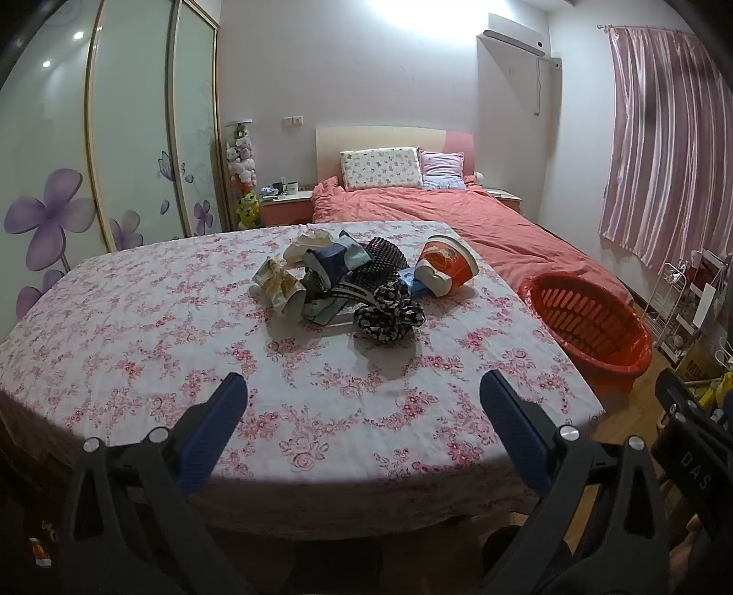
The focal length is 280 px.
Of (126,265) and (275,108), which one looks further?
(275,108)

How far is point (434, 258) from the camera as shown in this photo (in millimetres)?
369

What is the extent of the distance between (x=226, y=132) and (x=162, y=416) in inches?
96.89

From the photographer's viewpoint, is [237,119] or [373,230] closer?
[373,230]

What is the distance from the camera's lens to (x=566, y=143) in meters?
2.087

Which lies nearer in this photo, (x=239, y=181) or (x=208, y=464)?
(x=208, y=464)

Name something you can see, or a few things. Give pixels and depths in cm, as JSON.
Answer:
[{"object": "floral-cloth table", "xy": [161, 348], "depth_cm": 27.6}, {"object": "tipped red paper cup", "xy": [447, 266], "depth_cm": 36.1}]

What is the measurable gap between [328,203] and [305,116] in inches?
39.85

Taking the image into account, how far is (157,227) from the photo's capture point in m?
1.189

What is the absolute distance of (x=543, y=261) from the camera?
1079 millimetres

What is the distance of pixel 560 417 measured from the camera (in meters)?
0.203

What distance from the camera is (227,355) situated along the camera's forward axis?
27.7 centimetres

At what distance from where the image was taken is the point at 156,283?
0.414m

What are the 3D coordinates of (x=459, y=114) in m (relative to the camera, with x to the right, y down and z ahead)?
(0.881, -1.738, 2.125)

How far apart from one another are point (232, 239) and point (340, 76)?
2155mm

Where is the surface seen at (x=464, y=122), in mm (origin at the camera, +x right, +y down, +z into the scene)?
(938, -1678, 2174)

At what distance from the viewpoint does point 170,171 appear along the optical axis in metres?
1.277

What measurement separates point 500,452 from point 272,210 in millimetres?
2217
